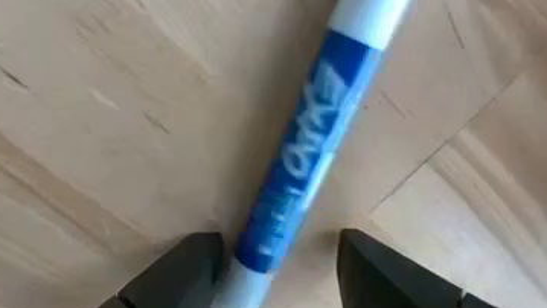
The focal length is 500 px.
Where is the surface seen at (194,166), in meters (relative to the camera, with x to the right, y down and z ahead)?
(-0.016, 0.003, 0.095)

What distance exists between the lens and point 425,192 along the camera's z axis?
106 mm

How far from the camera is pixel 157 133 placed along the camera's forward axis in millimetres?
92

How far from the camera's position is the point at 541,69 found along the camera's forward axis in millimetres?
100

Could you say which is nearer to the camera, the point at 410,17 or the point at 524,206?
the point at 410,17

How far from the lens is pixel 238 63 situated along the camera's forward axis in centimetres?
8.9

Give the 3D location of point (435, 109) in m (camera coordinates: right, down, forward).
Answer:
(0.031, -0.009, 0.099)

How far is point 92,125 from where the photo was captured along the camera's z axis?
0.09 meters

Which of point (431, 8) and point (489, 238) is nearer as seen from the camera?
point (431, 8)

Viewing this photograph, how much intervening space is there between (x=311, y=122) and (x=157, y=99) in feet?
0.09

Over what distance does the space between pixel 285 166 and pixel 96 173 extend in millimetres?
36

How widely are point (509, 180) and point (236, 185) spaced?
58 millimetres

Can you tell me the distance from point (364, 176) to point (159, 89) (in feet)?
0.15

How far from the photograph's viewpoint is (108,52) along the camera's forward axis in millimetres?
85

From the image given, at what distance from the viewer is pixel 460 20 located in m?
0.09

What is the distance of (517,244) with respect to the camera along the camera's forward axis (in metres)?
0.12

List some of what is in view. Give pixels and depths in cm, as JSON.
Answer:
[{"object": "marker", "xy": [322, 150], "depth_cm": 9.1}]
